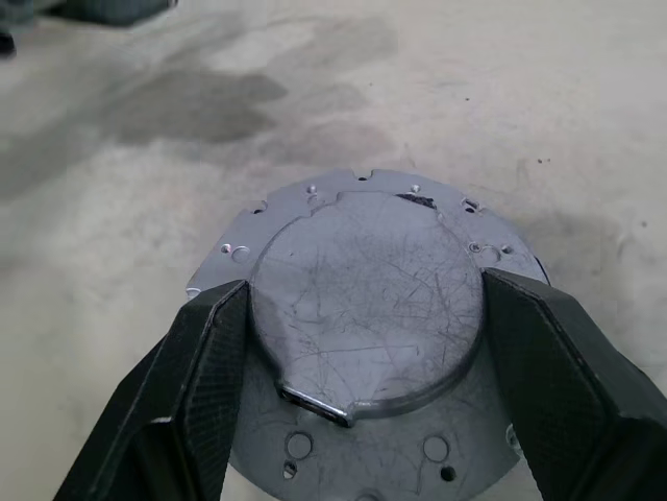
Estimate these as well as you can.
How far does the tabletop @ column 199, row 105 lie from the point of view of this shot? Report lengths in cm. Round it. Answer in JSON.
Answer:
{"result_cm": 20}
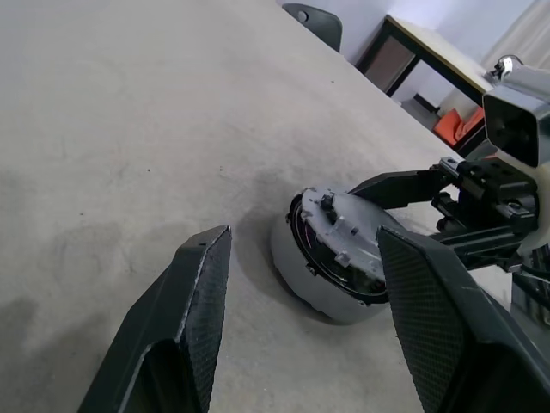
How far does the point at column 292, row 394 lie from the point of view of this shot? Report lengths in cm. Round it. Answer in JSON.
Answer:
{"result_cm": 12}
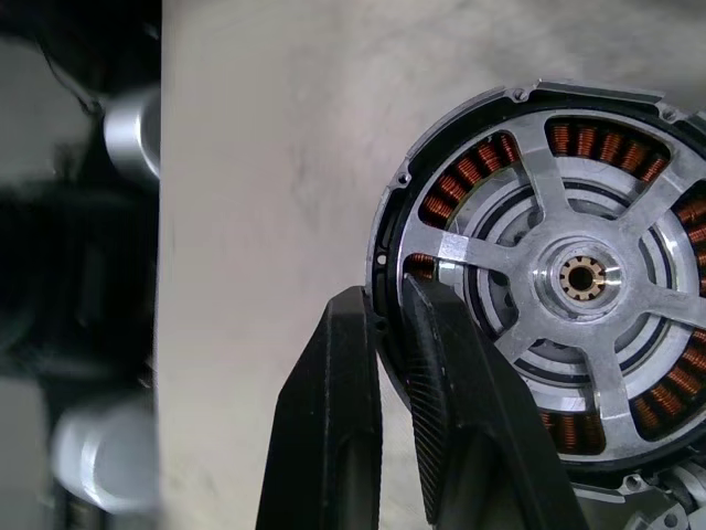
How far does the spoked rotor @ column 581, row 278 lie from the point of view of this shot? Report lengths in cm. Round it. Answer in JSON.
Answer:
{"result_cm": 9}
